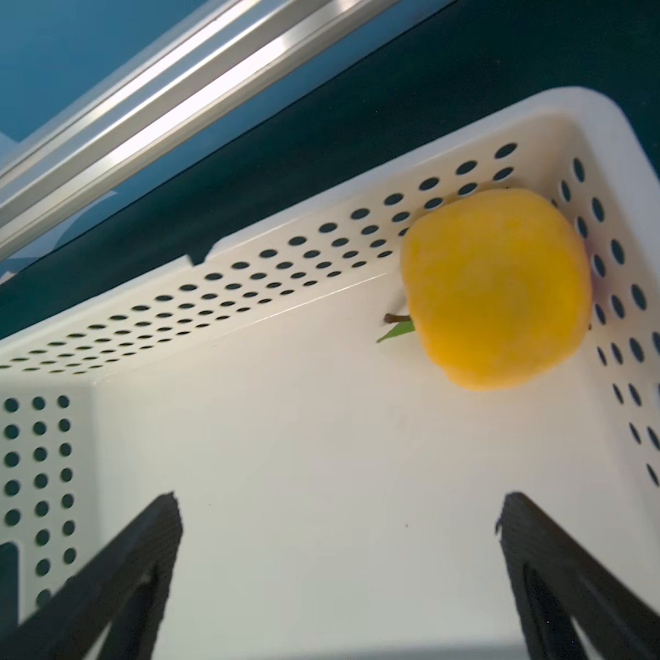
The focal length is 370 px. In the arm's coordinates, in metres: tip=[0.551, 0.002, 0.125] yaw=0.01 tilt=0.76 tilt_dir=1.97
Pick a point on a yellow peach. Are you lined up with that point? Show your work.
Yellow peach: at (496, 292)
Going straight down, the gripper lands at: (403, 462)
Gap right in the image ≈ 0.046 m
Gap up in the image ≈ 0.064 m
Image right, in the arm's axes = (cos(yaw), sin(yaw)) = (cos(0.01), sin(0.01)) = (1.000, 0.010)
Image up, in the arm's axes = (-sin(yaw), cos(yaw)) = (-0.010, 1.000)
Move = gap right * image right + gap up * image up = 0.046 * (1.000, 0.010) + 0.064 * (-0.010, 1.000) = (0.045, 0.064) m
New position = tip + move = (0.551, 0.002) + (0.045, 0.064) = (0.596, 0.066) m
Length of the move = sqrt(0.045^2 + 0.064^2) = 0.078 m
Lined up (within 0.02 m)? 0.078 >= 0.02, so no
